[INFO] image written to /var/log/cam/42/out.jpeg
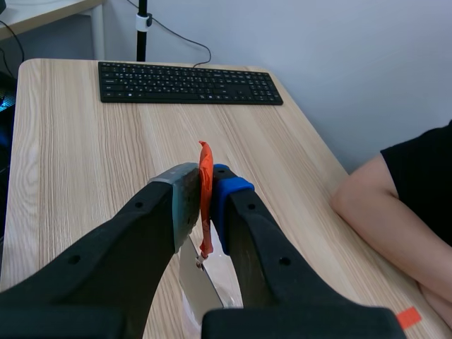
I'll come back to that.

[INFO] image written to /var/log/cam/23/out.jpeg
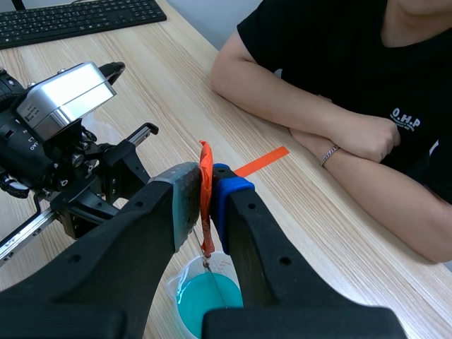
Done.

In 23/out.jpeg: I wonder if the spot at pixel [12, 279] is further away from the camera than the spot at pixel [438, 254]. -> Nope.
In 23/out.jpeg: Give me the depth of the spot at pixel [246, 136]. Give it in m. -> About 0.530m.
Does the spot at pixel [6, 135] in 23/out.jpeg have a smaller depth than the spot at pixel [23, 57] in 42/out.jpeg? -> Yep.
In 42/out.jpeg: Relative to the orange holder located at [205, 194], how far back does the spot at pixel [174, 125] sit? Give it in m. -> About 0.434m.
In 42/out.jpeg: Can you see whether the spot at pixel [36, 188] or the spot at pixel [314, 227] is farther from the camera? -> The spot at pixel [314, 227].
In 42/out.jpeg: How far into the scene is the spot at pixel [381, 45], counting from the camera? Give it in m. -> About 0.654m.
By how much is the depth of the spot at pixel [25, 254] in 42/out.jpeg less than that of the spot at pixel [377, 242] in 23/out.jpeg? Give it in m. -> 0.098m.
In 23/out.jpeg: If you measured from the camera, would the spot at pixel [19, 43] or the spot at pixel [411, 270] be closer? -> The spot at pixel [411, 270].
